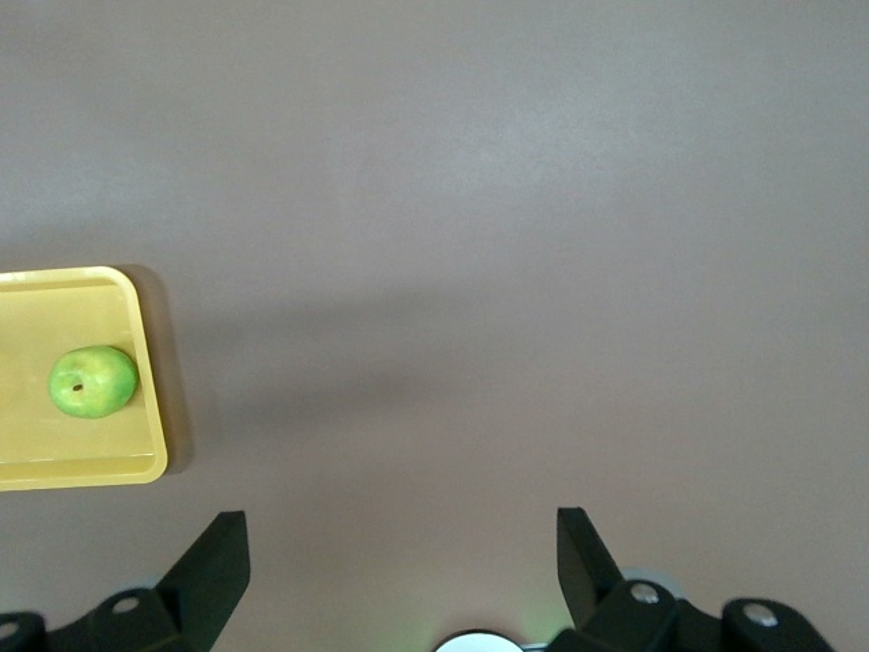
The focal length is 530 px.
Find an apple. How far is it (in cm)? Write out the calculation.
Pixel: (95, 379)
Edges: (93, 347), (93, 417)
Apparent span = 417 − 347 = 70 px
Physical span ≈ 7.9 cm
Depth = focal length × physical span / apparent span = 530 × 7.9 / 70 = 59.8 cm
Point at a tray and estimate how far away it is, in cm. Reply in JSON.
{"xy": [56, 311], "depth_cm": 61.6}
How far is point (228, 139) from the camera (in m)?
0.572
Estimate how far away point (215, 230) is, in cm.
59.4
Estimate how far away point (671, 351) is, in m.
0.603
